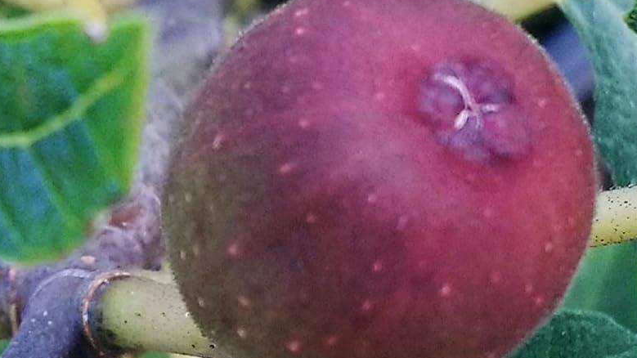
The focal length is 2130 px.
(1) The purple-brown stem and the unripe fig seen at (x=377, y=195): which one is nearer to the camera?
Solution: the unripe fig
